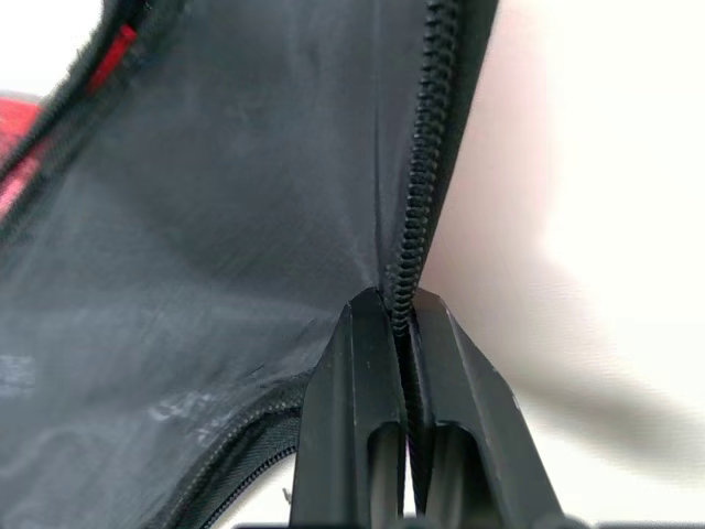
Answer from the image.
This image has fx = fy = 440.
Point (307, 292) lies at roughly 4.3 inches from the camera.
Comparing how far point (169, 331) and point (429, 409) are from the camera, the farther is point (169, 331).
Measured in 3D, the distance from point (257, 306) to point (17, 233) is 4.6 inches.
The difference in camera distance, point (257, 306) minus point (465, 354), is 1.9 inches.
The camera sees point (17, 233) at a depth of 6.5 inches.
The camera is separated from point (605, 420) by 4.2 inches.
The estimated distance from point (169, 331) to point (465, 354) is 3.9 inches.
